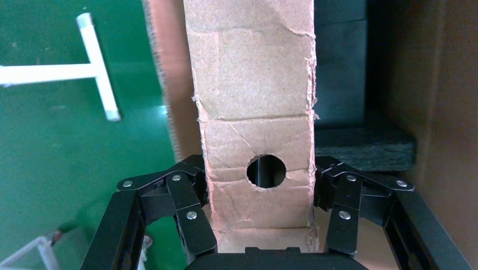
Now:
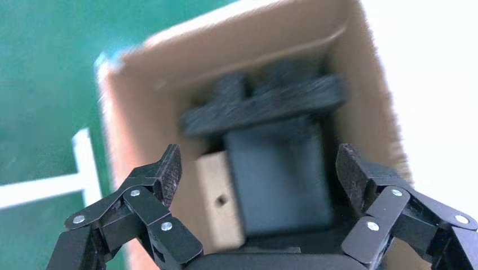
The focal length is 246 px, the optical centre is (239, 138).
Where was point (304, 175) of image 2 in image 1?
[345, 67]
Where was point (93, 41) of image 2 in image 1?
out of view
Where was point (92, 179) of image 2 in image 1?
[104, 68]
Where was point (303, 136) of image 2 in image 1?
[354, 20]
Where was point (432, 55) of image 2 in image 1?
out of view
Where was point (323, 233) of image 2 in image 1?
[352, 130]
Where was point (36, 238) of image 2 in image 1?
[56, 125]
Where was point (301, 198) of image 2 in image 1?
[336, 92]
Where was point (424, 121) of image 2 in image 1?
out of view
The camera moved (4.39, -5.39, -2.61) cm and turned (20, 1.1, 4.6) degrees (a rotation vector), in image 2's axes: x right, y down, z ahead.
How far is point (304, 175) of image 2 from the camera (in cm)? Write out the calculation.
Match in image 1: (345, 67)
Lens distortion: small
Corrected for the turn = (345, 67) rotated by (-20, -1.1, -4.6) degrees = (333, 147)
Parallax in x = 333 - 304 = 29 px
Pixels from centre = 333 - 239 = 94 px
Depth = (focal length * move right - pixels from centre * move ahead) / parallax = (246 * 4.39 - 94 * (-2.61)) / 29 = (1079.94 - (-245.34)) / 29 = 1325.28 / 29 = 45.7 cm
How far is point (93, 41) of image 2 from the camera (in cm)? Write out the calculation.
Match in image 1: out of view, so can't triangulate
Estimated depth ≈ 76.1 cm
